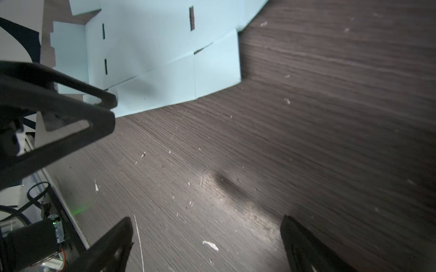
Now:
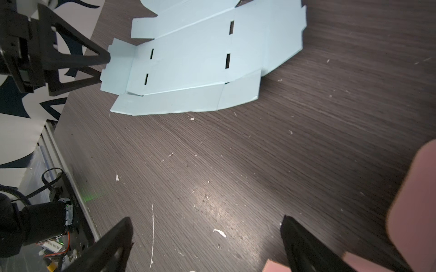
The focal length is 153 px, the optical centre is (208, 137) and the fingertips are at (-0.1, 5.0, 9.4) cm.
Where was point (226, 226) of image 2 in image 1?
[217, 236]
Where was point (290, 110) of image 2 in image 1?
[283, 68]
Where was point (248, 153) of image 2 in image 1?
[231, 141]
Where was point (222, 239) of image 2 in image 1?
[213, 252]
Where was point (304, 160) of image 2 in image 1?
[310, 140]
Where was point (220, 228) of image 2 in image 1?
[210, 240]
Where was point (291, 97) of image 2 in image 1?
[283, 47]
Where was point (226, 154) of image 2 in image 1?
[205, 145]
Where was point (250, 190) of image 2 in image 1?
[240, 191]
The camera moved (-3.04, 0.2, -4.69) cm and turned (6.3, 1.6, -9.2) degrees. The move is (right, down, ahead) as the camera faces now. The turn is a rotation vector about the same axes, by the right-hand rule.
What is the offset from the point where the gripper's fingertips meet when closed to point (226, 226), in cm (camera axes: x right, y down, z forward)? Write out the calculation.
Match in image 1: (217, 236)
Lens distortion: small
Without the rotation = (217, 236) rotated by (-6.3, -1.6, 9.2) degrees = (195, 262)
Parallax in y = 262 - 226 = 36 px
Pixels from centre = 262 - 137 = 125 px
Depth = (focal length × move down - pixels from centre × move ahead) / parallax = (153 × 0.2 - 125 × (-4.69)) / 36 = (30.6 - (-586.25)) / 36 = 616.85 / 36 = 17.1 cm
Right of the camera ≈ 2.1 cm
Down from the camera ≈ 9.3 cm
Offset = (right, down, depth) - fingertips = (2.1, 9.3, 17.1) - (-0.1, 5.0, 9.4) = (2.2, 4.3, 7.7) cm
Would closing now pinch that exact spot? no
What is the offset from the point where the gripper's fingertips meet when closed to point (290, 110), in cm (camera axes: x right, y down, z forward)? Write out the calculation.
Match in image 1: (283, 68)
Lens distortion: small
Without the rotation = (283, 68) rotated by (-6.3, -1.6, 9.2) degrees = (283, 100)
Parallax in y = 100 - 110 = -10 px
Pixels from centre = 100 - 137 = -37 px
Depth = (focal length × move down - pixels from centre × move ahead) / parallax = (153 × 0.2 - (-37) × (-4.69)) / (-10) = (30.6 - 173.53) / (-10) = -142.93 / (-10) = 14.3 cm
Right of the camera ≈ 7.8 cm
Down from the camera ≈ -2.4 cm
Offset = (right, down, depth) - fingertips = (7.8, -2.4, 14.3) - (-0.1, 5.0, 9.4) = (7.9, -7.4, 4.9) cm
Would closing now pinch that exact spot? no
